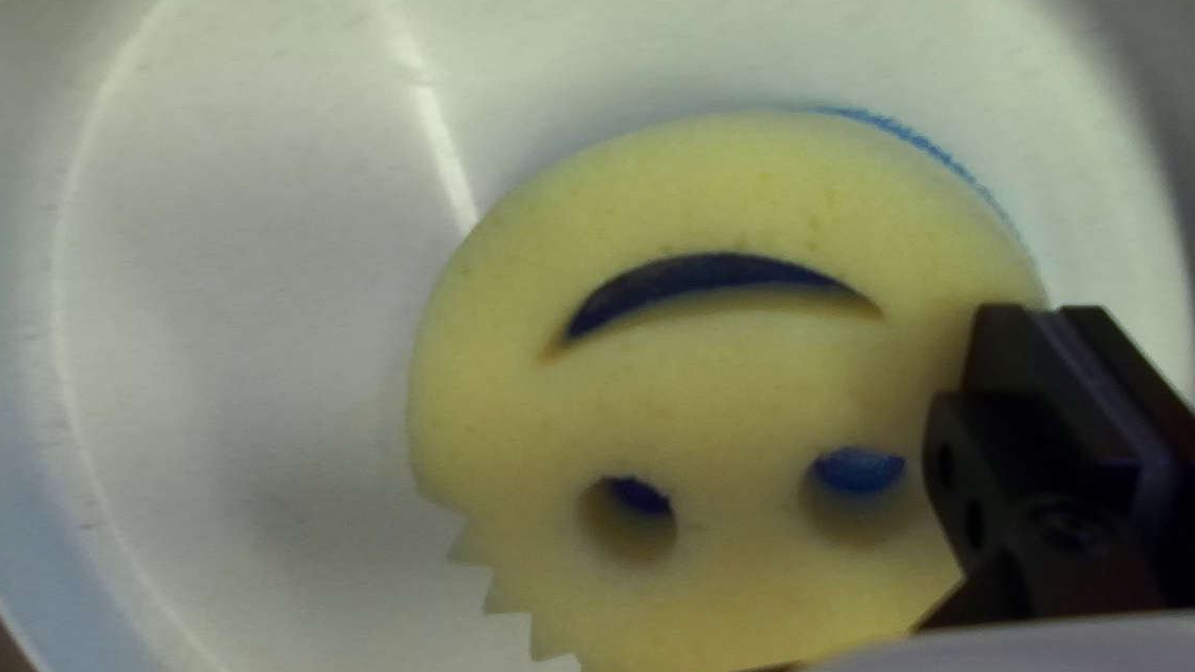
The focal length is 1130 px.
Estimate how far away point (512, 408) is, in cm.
16.7
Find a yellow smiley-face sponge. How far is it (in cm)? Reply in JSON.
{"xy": [673, 371], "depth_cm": 16.2}
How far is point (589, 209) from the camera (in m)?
0.154
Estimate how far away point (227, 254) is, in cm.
21.4
